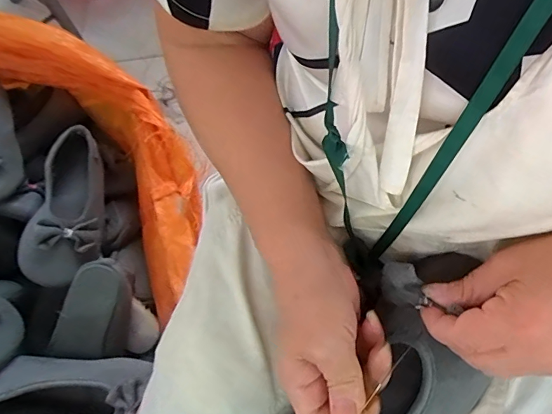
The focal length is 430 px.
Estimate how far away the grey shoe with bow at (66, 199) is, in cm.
59.2
